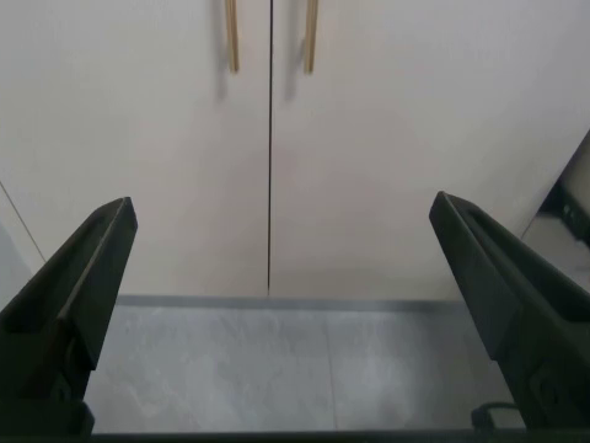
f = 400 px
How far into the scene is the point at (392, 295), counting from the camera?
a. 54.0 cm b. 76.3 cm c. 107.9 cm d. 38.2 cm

b. 76.3 cm

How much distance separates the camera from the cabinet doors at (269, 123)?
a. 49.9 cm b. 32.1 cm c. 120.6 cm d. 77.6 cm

a. 49.9 cm

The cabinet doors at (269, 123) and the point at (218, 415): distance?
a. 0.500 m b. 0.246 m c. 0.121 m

a. 0.500 m

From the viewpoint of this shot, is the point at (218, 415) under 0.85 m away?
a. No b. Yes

b. Yes

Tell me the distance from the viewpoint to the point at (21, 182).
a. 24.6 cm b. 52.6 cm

b. 52.6 cm

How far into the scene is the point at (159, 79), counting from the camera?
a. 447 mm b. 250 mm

a. 447 mm

